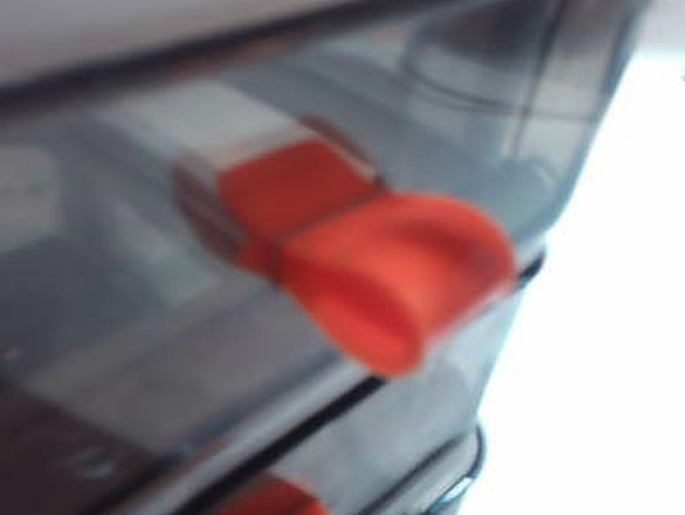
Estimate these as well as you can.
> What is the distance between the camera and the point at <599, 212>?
0.327 meters.
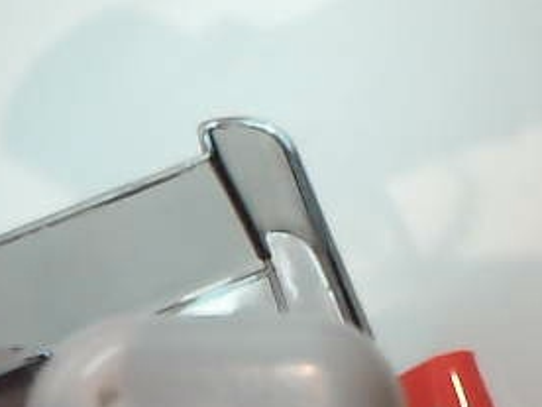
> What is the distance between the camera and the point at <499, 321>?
0.249 meters.
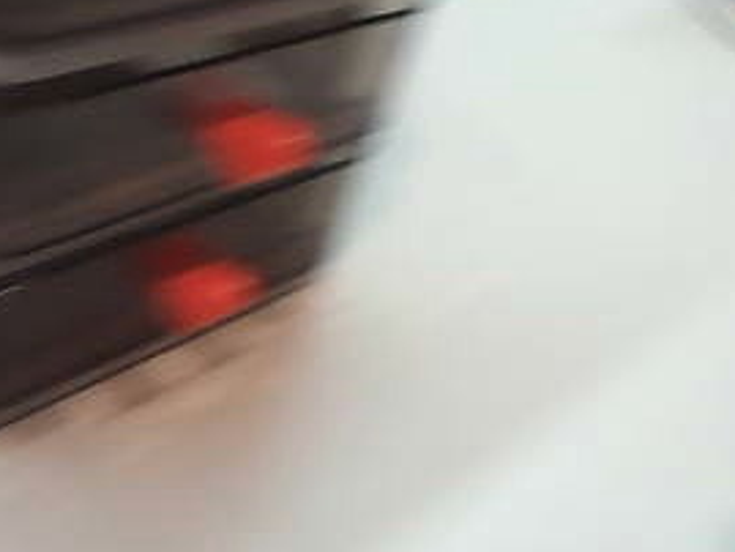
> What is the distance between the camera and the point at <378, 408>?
0.346 meters.
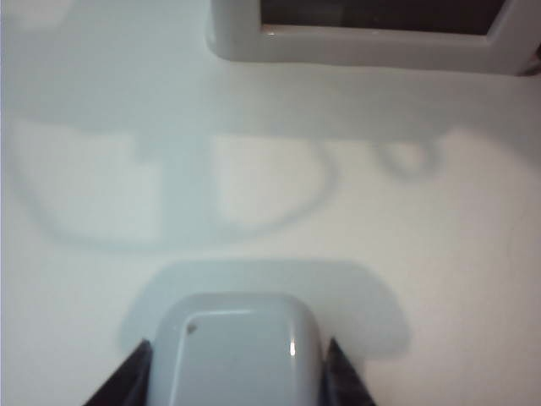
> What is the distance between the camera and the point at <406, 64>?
0.181 meters.
